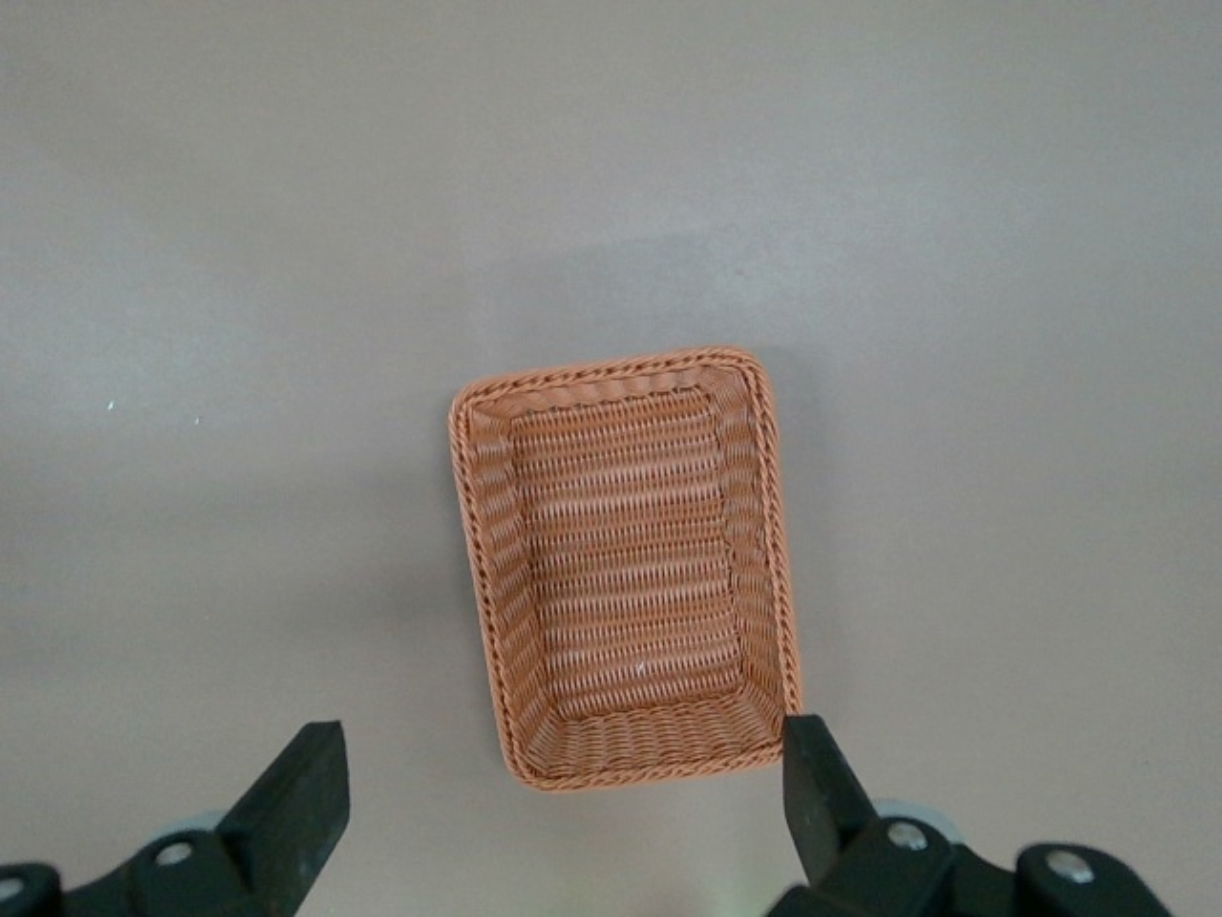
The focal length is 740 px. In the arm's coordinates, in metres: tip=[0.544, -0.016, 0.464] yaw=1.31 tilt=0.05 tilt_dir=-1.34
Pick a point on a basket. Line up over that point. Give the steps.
Basket: pixel (621, 482)
Where the gripper would land: (619, 462)
Error right in the picture ≈ 0.001 m
Error up in the picture ≈ -0.016 m
Picture right, in the arm's axes = (cos(yaw), sin(yaw)) = (cos(1.31), sin(1.31)) = (0.258, 0.966)
Picture up, in the arm's axes = (-sin(yaw), cos(yaw)) = (-0.966, 0.258)
Move = error right × picture right + error up × picture up = 0.001 × (0.258, 0.966) + (-0.016) × (-0.966, 0.258) = (0.016, -0.003) m
Target = tip + move = (0.544, -0.016) + (0.016, -0.003) = (0.560, -0.019) m
Distance to move = √(0.016² + (-0.003)²) = 0.016 m
Already lined up (within 0.02 m)? 0.016 < 0.02, so yes
